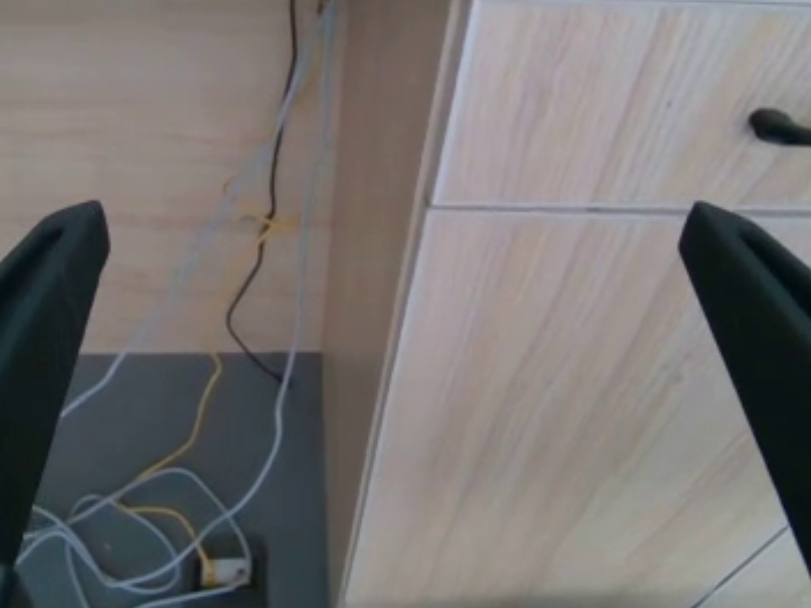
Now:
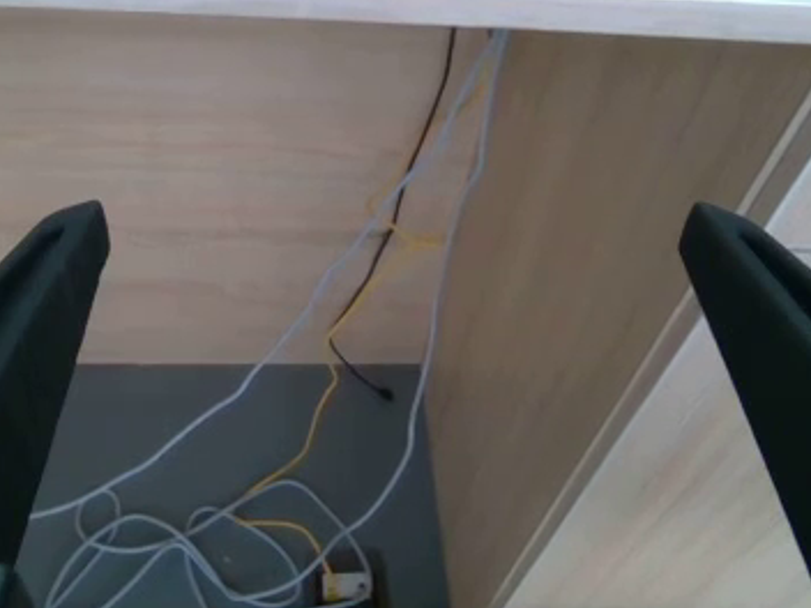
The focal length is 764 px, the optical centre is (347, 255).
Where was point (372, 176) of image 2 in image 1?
[237, 159]
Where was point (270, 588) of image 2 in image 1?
[145, 573]
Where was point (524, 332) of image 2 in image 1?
[352, 311]
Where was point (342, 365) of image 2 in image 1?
[237, 353]
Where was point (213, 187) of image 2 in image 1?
[79, 173]
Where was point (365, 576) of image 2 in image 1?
[244, 562]
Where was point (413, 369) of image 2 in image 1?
[312, 356]
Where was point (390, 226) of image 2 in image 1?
[269, 209]
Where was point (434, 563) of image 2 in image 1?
[317, 548]
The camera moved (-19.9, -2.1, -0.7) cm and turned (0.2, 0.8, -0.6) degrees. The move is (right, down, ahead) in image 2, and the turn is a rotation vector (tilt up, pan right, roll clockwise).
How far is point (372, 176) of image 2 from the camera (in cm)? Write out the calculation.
Match in image 1: (237, 159)
Lens distortion: small
Corrected for the turn = (237, 159) rotated by (-0.2, -0.8, 0.6) degrees = (227, 160)
Shift in x = 227 - 372 = -145 px
Pixels from centre = 227 - 347 = -120 px
Depth = (focal length × move right - pixels from centre × move ahead) / shift = (764 × (-19.9) - (-120) × (-0.7)) / (-145) = (-15203.6 - 84) / (-145) = -15287.6 / (-145) = 105.4 cm
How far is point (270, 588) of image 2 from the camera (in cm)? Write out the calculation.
Match in image 1: (145, 573)
Lens distortion: small
Corrected for the turn = (145, 573) rotated by (-0.2, -0.8, 0.6) degrees = (130, 575)
Shift in x = 130 - 270 = -140 px
Pixels from centre = 130 - 347 = -217 px
Depth = (focal length × move right - pixels from centre × move ahead) / shift = (764 × (-19.9) - (-217) × (-0.7)) / (-140) = (-15203.6 - 151.9) / (-140) = -15355.5 / (-140) = 109.7 cm
